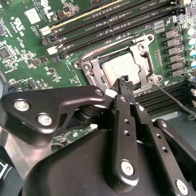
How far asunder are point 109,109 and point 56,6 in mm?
131

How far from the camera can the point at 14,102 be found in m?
0.08

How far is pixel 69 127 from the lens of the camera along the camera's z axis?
0.361 feet

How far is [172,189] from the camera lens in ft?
0.20

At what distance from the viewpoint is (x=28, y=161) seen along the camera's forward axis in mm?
68

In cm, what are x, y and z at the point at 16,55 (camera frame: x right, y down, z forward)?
(-9.8, -5.1, 20.0)

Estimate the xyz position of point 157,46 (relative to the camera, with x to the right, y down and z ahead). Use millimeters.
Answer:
(73, -63, 191)

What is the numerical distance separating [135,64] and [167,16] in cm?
6.3

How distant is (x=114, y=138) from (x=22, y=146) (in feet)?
0.14

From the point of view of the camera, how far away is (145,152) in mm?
87

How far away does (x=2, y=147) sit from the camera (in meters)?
0.08

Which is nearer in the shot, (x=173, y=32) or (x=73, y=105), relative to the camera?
(x=73, y=105)

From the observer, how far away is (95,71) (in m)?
0.20

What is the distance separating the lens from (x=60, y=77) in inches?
8.40

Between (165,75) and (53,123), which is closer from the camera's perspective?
(53,123)

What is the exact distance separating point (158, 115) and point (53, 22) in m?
0.19

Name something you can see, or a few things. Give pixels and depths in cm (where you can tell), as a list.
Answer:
- thin wire locking lever [175, 99]
- cpu cover [145, 65]: 19.5 cm

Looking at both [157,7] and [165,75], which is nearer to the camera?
[157,7]
